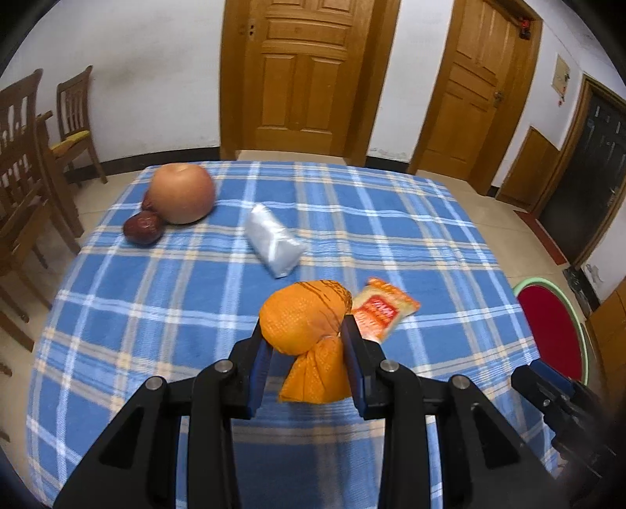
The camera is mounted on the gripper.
- lens-to-white plastic packet distance: 195 millimeters
- estimated width of the white plastic packet: 34 millimeters
